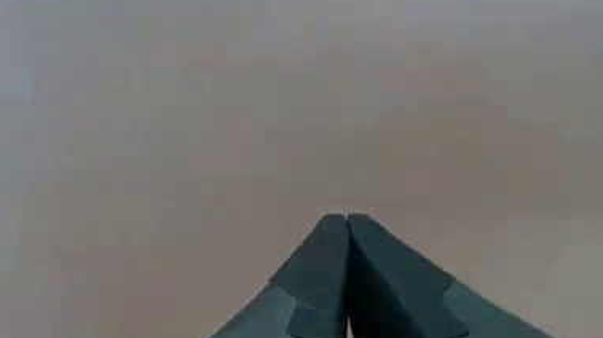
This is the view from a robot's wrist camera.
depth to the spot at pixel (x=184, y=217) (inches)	6
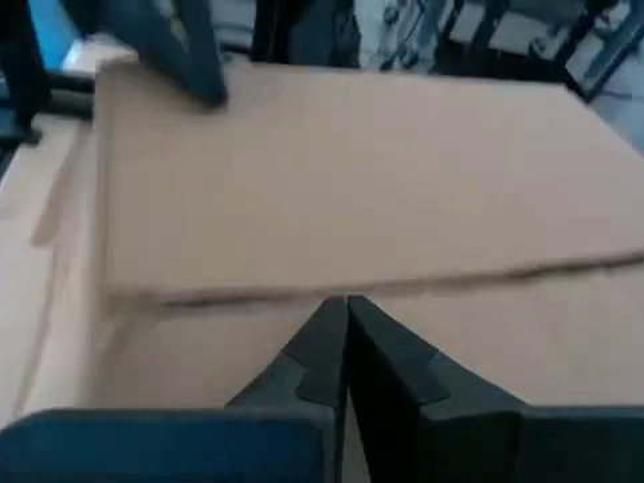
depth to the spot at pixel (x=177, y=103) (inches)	7
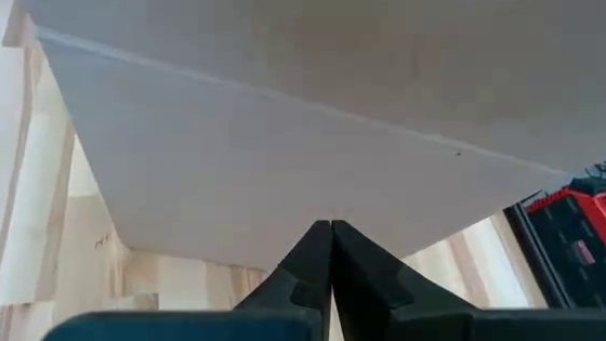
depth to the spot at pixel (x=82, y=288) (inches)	12
